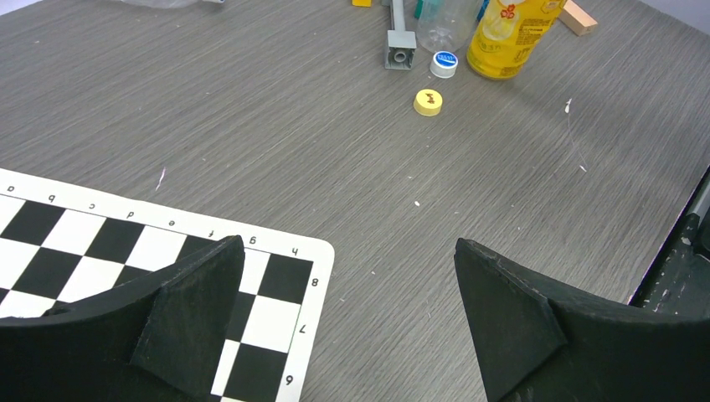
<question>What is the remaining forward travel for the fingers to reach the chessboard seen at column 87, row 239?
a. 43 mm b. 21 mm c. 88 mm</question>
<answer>c.</answer>
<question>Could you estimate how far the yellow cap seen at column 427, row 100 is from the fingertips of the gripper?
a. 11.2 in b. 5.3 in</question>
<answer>a.</answer>
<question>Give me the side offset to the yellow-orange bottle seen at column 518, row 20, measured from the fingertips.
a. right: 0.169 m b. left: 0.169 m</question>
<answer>a.</answer>
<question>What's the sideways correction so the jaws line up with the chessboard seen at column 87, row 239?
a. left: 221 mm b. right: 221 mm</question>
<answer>a.</answer>
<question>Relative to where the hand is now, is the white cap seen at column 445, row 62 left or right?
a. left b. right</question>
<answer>b.</answer>
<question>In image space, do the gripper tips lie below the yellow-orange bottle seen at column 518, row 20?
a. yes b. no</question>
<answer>a.</answer>
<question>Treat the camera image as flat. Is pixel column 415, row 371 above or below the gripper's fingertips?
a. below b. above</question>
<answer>a.</answer>
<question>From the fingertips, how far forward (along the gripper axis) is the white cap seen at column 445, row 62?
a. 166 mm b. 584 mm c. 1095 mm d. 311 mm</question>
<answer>d.</answer>
